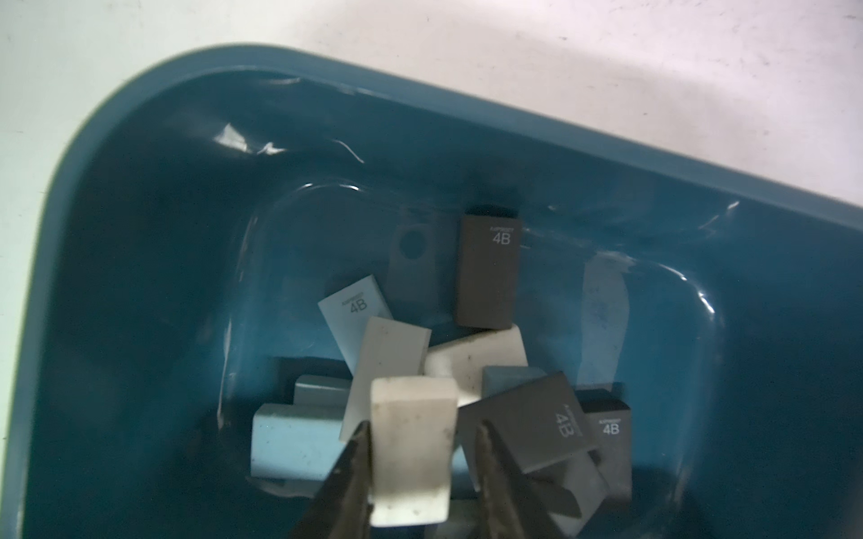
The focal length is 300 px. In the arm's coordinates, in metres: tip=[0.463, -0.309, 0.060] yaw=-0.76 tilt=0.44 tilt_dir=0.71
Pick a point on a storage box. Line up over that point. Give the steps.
Storage box: at (560, 135)
Where the gripper would land: (427, 436)
Offset right in the image ≈ 0.030 m
Offset up in the image ≈ 0.080 m
Image right, in the arm's axes = (cos(yaw), sin(yaw)) = (cos(-0.76), sin(-0.76)) = (0.725, -0.689)
Image up, in the arm's axes = (-sin(yaw), cos(yaw)) = (0.689, 0.725)
Move = offset right × image right + offset up × image up = 0.030 × (0.725, -0.689) + 0.080 × (0.689, 0.725) = (0.077, 0.037) m
New position = tip + move = (0.463, -0.309) + (0.077, 0.037) = (0.540, -0.272) m
Distance to move = √(0.077² + 0.037²) = 0.085 m
Already lined up (within 0.02 m)? 0.085 ≥ 0.02, so no
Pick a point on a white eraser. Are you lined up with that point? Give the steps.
White eraser: at (410, 466)
Where the gripper would land: (427, 436)
Offset right in the image ≈ -0.005 m
Offset up in the image ≈ -0.001 m
Image right, in the arm's axes = (cos(yaw), sin(yaw)) = (cos(-0.76), sin(-0.76)) = (0.725, -0.689)
Image up, in the arm's axes = (-sin(yaw), cos(yaw)) = (0.689, 0.725)
Move = offset right × image right + offset up × image up = -0.005 × (0.725, -0.689) + (-0.001) × (0.689, 0.725) = (-0.004, 0.003) m
New position = tip + move = (0.463, -0.309) + (-0.004, 0.003) = (0.459, -0.306) m
Distance to move = √((-0.004)² + 0.003²) = 0.005 m
Lined up (within 0.02 m)? 0.005 < 0.02, so yes
